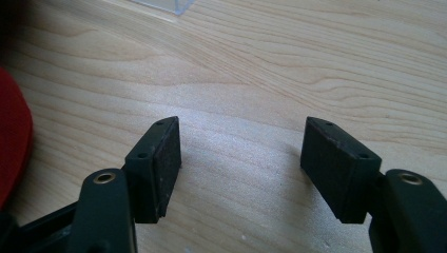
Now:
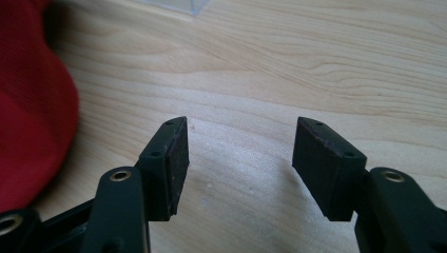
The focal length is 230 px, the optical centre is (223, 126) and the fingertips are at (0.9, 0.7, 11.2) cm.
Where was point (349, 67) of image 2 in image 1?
[353, 84]
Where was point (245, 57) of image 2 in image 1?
[236, 68]
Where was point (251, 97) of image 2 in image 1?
[244, 117]
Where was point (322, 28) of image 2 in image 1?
[322, 36]
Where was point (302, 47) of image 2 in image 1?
[300, 58]
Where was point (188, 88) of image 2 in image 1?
[170, 104]
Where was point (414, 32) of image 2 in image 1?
[421, 44]
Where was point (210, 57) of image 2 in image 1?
[196, 66]
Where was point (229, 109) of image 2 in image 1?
[218, 131]
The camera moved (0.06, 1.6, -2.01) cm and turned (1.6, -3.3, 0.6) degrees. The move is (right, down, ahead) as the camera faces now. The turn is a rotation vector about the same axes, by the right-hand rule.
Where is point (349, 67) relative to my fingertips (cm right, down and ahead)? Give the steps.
Same point in image 1: (353, 84)
Lens distortion: small
Corrected for the turn = (353, 84) rotated by (-1.6, 3.3, -0.6) degrees = (370, 88)
Shift in x = 370 - 349 = 21 px
Pixels from centre = 370 - 223 = 147 px
Depth = (focal length × move right - pixels from centre × move ahead) / shift = (230 × 0.06 - 147 × (-2.01)) / 21 = (13.8 - (-295.47)) / 21 = 309.27 / 21 = 14.7 cm
Right of the camera = (x - centre x) × depth / focal length = (349 - 223) × 14.7 / 230 = 8.1 cm
Down from the camera = (y - centre y) × depth / focal length = (67 - 126) × 14.7 / 230 = -3.8 cm
From the fingertips = (right, down, depth) - fingertips = (8.1, -3.8, 14.7) - (0.9, 0.7, 11.2) = (7.2, -4.5, 3.5) cm
Between the fingers? no
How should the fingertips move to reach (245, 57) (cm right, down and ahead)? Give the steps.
Same point in image 1: (236, 68)
Lens distortion: small
Corrected for the turn = (236, 68) rotated by (-1.6, 3.3, -0.6) degrees = (249, 74)
Shift in y = 74 - 57 = 17 px
Pixels from centre = 74 - 126 = -52 px
Depth = (focal length × move down - pixels from centre × move ahead) / shift = (230 × 1.6 - (-52) × (-2.01)) / 17 = (368 - 104.52) / 17 = 263.48 / 17 = 15.5 cm
Right of the camera = (x - centre x) × depth / focal length = (245 - 223) × 15.5 / 230 = 1.5 cm
Down from the camera = (y - centre y) × depth / focal length = (57 - 126) × 15.5 / 230 = -4.7 cm
From the fingertips = (right, down, depth) - fingertips = (1.5, -4.7, 15.5) - (0.9, 0.7, 11.2) = (0.6, -5.4, 4.3) cm
Between the fingers? no
